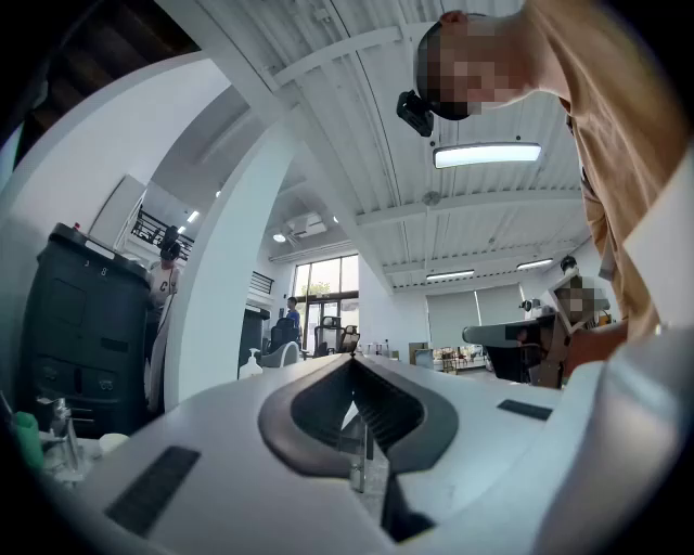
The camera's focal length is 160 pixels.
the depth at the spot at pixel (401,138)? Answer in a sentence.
Seen from the camera, the spot at pixel (401,138) lies at a depth of 125 centimeters.

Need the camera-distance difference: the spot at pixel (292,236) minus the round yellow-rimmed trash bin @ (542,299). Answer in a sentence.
I can't tell, because I don't see any round yellow-rimmed trash bin.

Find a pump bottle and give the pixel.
(252,366)

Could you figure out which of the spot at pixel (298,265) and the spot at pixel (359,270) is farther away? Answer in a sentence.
Between the spot at pixel (298,265) and the spot at pixel (359,270), the greater distance from the camera belongs to the spot at pixel (298,265).

